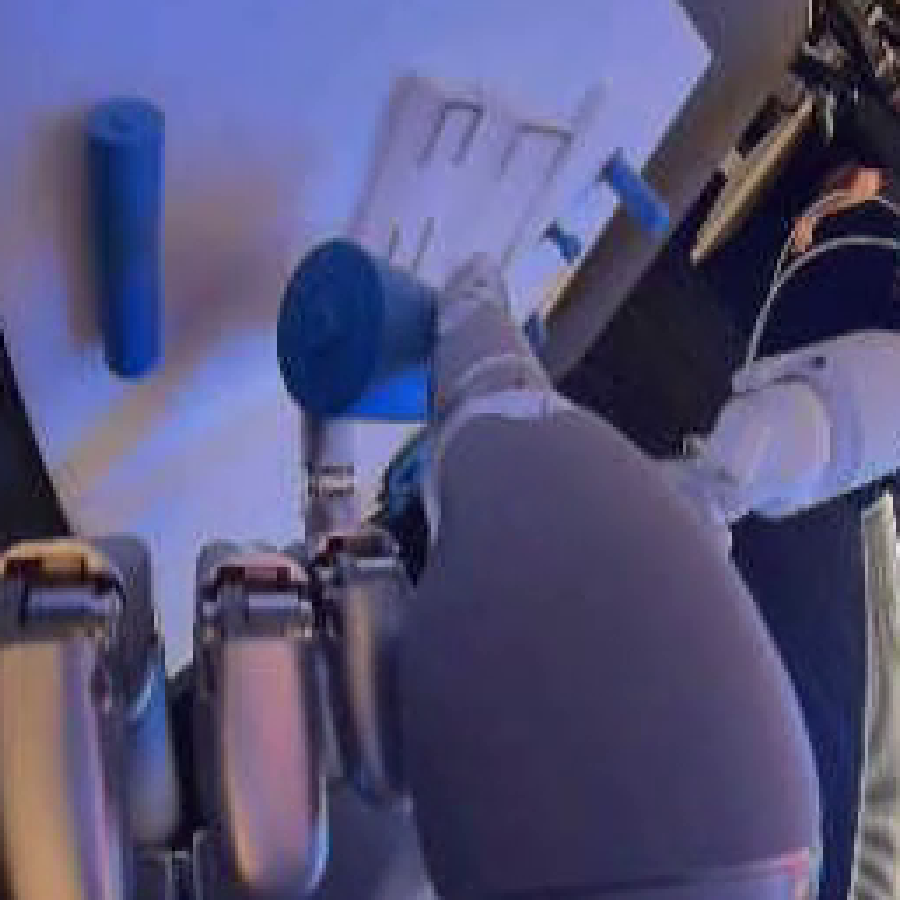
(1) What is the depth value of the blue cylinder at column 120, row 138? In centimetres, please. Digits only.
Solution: 6.0
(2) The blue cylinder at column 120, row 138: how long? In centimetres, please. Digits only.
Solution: 4.8
